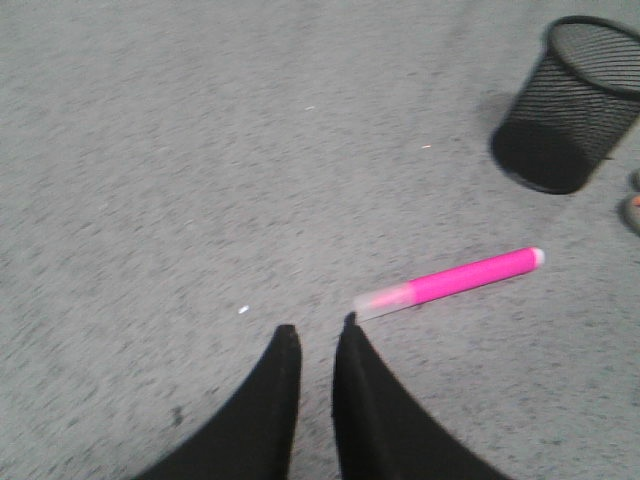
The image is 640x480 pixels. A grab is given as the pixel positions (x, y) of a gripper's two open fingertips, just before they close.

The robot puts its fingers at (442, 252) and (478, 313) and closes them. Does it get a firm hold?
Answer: Yes

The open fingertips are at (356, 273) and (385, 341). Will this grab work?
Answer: No

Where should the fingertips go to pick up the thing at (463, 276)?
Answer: [[436, 259], [466, 310]]

